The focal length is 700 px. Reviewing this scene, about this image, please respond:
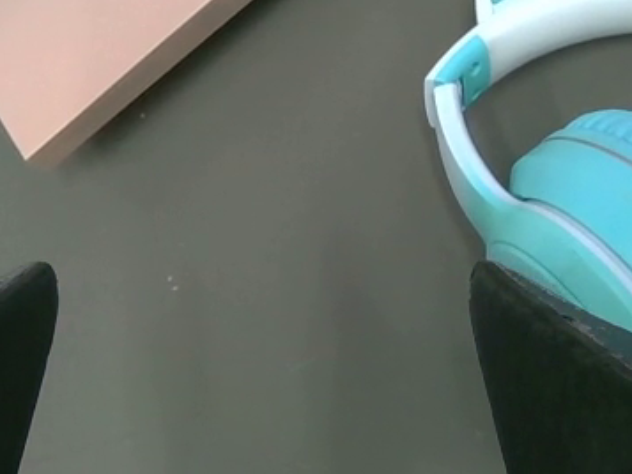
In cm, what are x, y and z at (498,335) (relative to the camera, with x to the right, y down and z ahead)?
(3.4, 1.8, 13.6)

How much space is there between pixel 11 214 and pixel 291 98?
152 millimetres

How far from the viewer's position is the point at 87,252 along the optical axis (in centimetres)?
31.1

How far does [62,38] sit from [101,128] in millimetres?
48

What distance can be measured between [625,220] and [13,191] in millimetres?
280

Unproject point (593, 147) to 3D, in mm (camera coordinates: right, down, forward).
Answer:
(73, -24, 185)

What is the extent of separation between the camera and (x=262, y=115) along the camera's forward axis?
30.1 cm

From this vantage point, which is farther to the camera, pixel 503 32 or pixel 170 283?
pixel 170 283

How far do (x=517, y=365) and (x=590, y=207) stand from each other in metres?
0.069

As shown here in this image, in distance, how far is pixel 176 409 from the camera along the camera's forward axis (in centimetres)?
27.6

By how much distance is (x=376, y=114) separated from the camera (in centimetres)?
28.3

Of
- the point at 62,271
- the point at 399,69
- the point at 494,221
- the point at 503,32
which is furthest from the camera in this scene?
the point at 62,271

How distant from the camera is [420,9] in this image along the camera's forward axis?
290mm

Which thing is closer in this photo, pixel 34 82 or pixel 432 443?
pixel 432 443

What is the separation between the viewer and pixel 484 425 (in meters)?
0.238

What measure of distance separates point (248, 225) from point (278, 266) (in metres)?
0.023

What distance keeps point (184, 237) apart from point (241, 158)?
4.2cm

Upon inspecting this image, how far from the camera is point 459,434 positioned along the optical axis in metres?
0.240

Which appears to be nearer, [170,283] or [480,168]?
[480,168]

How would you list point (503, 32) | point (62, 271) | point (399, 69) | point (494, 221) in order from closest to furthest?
1. point (494, 221)
2. point (503, 32)
3. point (399, 69)
4. point (62, 271)

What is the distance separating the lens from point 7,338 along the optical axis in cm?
12.0

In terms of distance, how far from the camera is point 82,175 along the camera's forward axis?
32.5cm

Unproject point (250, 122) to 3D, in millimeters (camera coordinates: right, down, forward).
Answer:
(-29, -51, 302)
